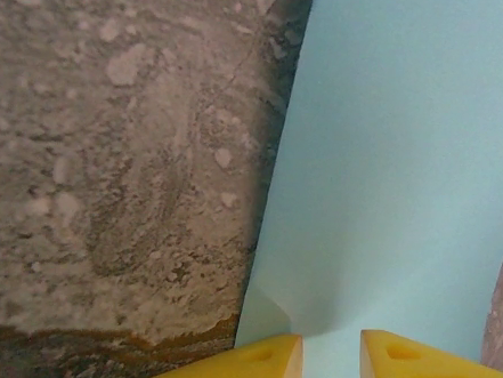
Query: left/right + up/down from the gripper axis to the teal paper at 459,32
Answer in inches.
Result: Move the gripper 1.0 in to the right and 2.4 in up.
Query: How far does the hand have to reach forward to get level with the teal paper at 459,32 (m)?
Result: Looks like 0.024 m.
